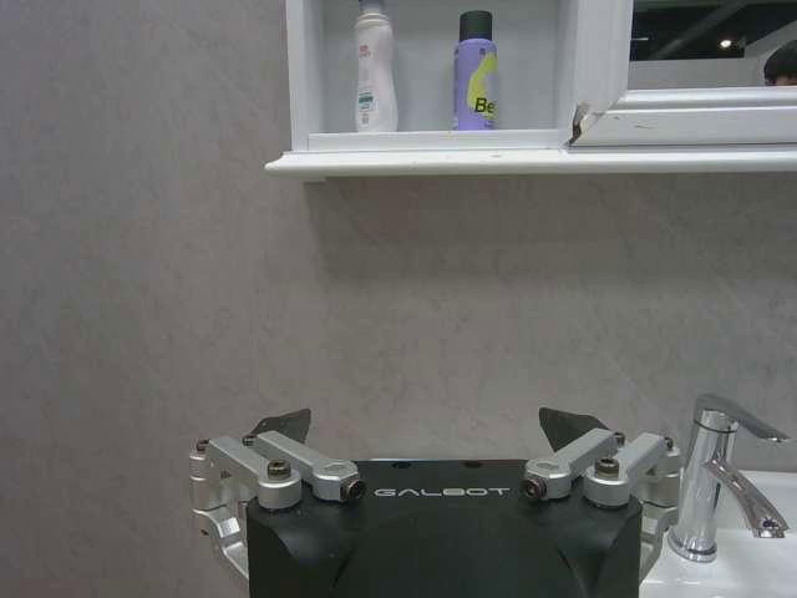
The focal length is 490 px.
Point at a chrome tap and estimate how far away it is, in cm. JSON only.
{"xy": [710, 470], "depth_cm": 52.8}
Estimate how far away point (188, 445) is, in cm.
70.2
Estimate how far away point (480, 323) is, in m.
0.623
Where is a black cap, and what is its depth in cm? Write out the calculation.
Pixel: (475, 21)
Edge pixels: (460, 25), (492, 25)
Apparent span = 492 - 460 = 32 px
Actual span ≈ 3.3 cm
Distance = focal length × actual span / apparent span = 490 × 3.3 / 32 = 50.5 cm
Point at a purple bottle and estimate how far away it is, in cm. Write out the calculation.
Pixel: (477, 52)
Edge pixels: (455, 71), (496, 71)
Apparent span = 496 - 455 = 41 px
Actual span ≈ 4.2 cm
Distance = focal length × actual span / apparent span = 490 × 4.2 / 41 = 50.2 cm
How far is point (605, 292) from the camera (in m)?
0.599
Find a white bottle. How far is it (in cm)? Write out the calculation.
Pixel: (377, 111)
Edge pixels: (359, 66), (392, 65)
Apparent span = √((392 - 359)² + (66 - 65)²) = 33 px
Actual span ≈ 3.4 cm
Distance = focal length × actual span / apparent span = 490 × 3.4 / 33 = 50.5 cm
